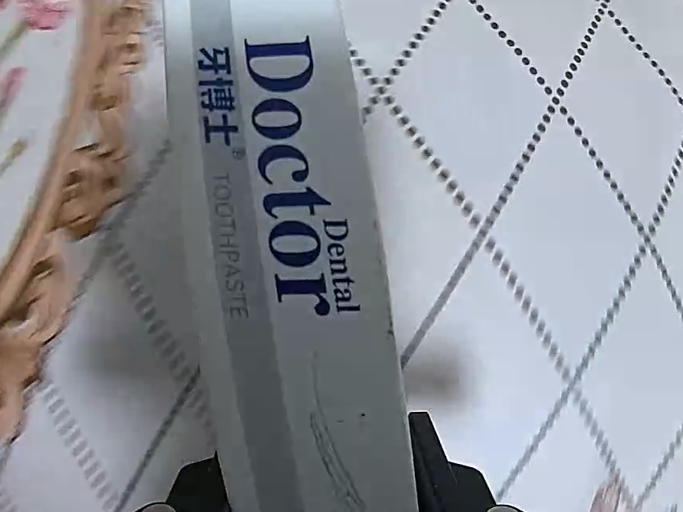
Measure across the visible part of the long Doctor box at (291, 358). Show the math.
Real size ≈ 3.1 cm
Edge pixels: (202, 372), (395, 344)
Apparent size = √((395 − 202)² + (372 − 344)²) = 195 px
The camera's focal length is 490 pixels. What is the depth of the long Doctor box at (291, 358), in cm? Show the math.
Distance from the camera = focal length × real size ÷ apparent size = 490 × 3.1 ÷ 195 = 7.8 cm
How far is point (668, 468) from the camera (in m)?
0.154
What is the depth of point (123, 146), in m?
0.171
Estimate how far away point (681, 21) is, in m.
0.157
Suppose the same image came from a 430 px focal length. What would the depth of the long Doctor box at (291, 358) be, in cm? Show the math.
Distance from the camera = focal length × real size ÷ apparent size = 430 × 3.1 ÷ 195 = 6.8 cm
